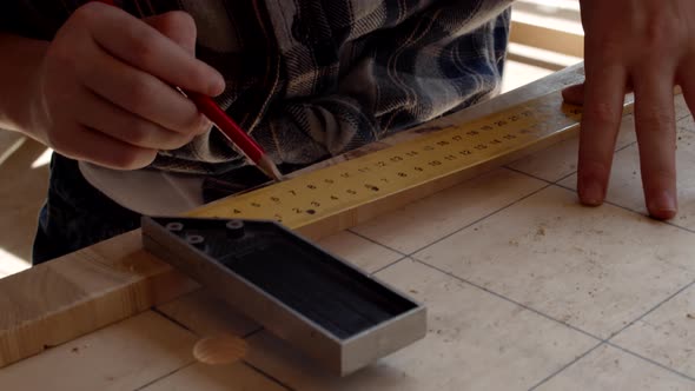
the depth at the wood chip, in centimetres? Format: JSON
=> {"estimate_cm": 62.8}
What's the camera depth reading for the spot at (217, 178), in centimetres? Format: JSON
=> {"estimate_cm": 86.7}
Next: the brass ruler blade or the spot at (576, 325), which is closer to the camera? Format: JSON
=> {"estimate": "spot at (576, 325)"}
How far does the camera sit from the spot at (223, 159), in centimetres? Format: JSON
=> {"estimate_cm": 85.3}
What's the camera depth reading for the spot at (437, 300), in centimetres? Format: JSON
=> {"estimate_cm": 65.9}
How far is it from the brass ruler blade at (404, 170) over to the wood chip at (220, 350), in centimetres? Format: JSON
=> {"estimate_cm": 17.7}
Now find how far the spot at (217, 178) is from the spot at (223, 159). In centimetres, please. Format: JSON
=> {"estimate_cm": 1.9}
